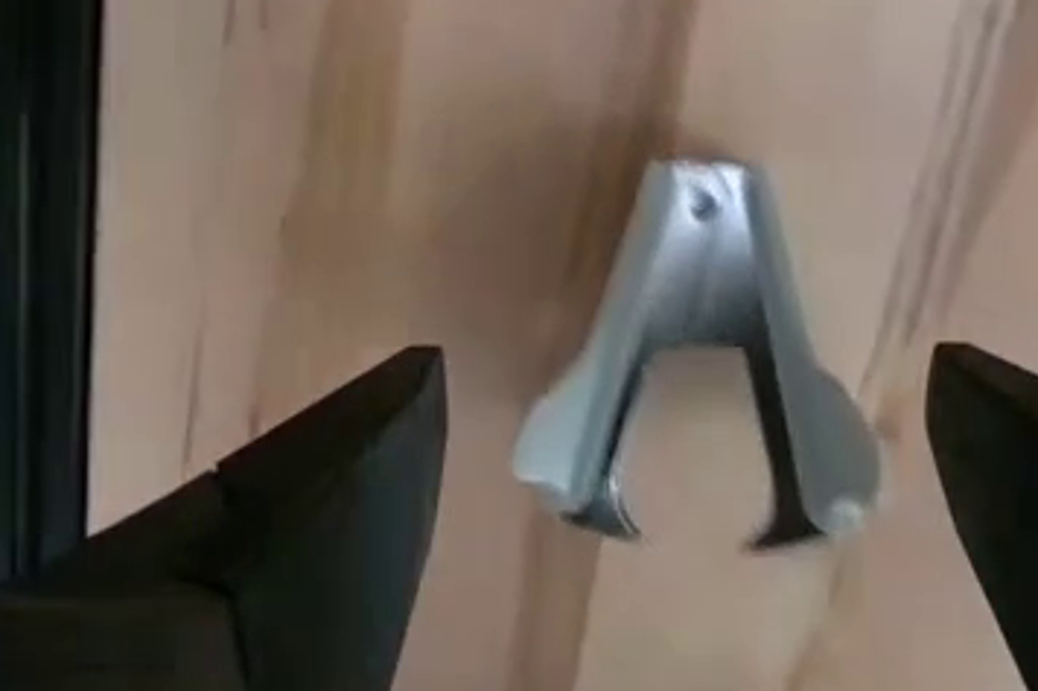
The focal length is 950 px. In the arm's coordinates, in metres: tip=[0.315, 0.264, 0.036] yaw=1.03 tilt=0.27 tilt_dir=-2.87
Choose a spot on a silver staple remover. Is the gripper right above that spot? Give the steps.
Silver staple remover: pixel (698, 290)
Going straight down, the gripper lands at: (721, 313)
Offset right in the picture ≈ -0.003 m
Offset up in the picture ≈ 0.004 m
Picture right, in the arm's axes = (cos(yaw), sin(yaw)) = (cos(1.03), sin(1.03)) = (0.515, 0.857)
Picture up, in the arm's axes = (-sin(yaw), cos(yaw)) = (-0.857, 0.515)
Move = offset right * picture right + offset up * picture up = -0.003 * (0.515, 0.857) + 0.004 * (-0.857, 0.515) = (-0.005, -0.001) m
Target = tip + move = (0.315, 0.264) + (-0.005, -0.001) = (0.310, 0.263) m
Length of the move = sqrt((-0.005)^2 + (-0.001)^2) = 0.005 m
Lined up (within 0.02 m)? 0.005 < 0.02, so yes
